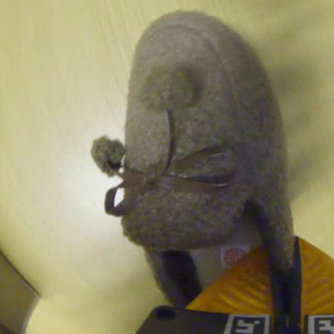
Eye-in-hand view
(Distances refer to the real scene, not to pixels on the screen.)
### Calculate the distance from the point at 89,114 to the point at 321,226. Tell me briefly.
approx 0.22 m

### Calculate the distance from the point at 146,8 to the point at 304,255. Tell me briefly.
approx 0.23 m

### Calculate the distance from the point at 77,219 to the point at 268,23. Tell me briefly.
approx 0.24 m

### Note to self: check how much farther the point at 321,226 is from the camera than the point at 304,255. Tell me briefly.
Close to 0.09 m.

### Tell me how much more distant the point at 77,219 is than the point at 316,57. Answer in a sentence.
The point at 77,219 is farther by 0.04 m.

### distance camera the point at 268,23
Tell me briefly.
Close to 0.17 m.

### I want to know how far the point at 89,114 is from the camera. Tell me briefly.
Somewhere near 0.20 m.

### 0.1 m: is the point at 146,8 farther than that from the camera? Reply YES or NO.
YES.

